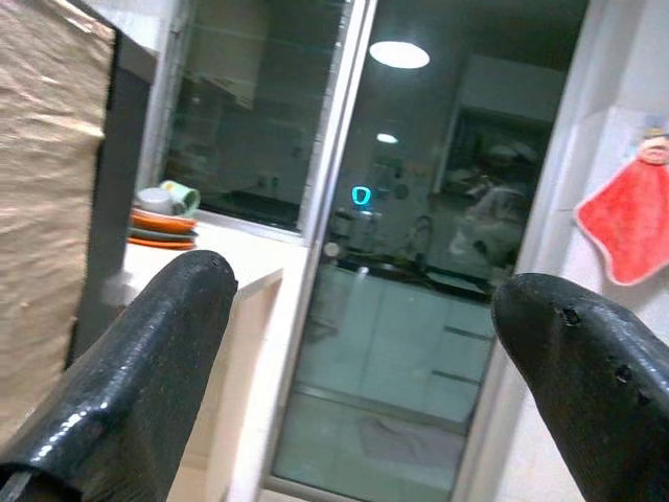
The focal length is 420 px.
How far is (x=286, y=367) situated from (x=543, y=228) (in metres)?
0.75

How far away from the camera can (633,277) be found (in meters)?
0.87

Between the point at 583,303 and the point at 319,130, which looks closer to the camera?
the point at 583,303

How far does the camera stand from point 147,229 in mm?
989

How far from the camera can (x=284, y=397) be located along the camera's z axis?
3.948 feet

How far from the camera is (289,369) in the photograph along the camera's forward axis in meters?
1.17

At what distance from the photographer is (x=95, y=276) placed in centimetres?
45.0

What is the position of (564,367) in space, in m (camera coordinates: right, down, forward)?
(0.043, 0.022, 0.075)

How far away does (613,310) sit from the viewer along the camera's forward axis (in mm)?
69

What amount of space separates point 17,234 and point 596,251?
3.368ft

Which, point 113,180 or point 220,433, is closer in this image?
point 113,180

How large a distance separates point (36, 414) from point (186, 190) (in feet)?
3.52

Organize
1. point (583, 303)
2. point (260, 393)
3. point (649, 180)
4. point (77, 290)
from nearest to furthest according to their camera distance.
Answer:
point (583, 303) < point (77, 290) < point (649, 180) < point (260, 393)

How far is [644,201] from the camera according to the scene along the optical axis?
0.85m

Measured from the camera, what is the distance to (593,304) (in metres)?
0.07

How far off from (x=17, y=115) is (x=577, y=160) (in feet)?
3.43

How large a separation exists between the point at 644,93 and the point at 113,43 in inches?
40.10

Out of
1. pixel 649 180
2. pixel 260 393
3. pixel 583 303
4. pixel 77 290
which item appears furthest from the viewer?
pixel 260 393

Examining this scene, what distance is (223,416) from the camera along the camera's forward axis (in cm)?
92.4

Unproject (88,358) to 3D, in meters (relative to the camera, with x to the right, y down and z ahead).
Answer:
(-0.035, 0.016, 0.061)

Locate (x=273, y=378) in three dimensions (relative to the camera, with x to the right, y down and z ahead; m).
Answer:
(-0.148, 0.349, 1.120)

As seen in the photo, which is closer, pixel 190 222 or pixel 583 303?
pixel 583 303

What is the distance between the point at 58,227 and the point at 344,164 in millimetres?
883
